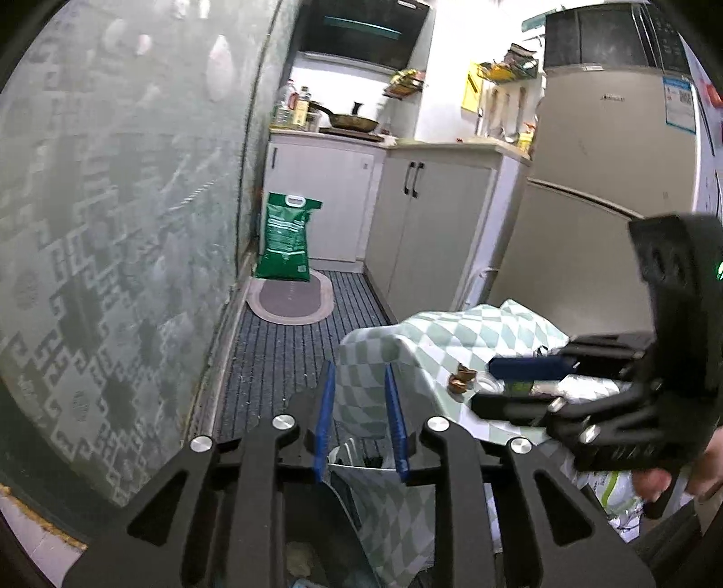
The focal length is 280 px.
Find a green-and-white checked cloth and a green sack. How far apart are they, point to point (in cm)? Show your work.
Green-and-white checked cloth: at (428, 346), depth: about 27.9 cm
Green sack: at (284, 260), depth: about 129.4 cm
Difference in the image plane: about 48.8 cm
Depth difference = 129.4 - 27.9 = 101.5 cm
Total distance = sqrt(difference in the image plane^2 + depth difference^2) = sqrt(48.8^2 + 101.5^2) = 112.6 cm
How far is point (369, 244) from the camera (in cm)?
146.9
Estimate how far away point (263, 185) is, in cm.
124.1
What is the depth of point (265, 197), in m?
1.264
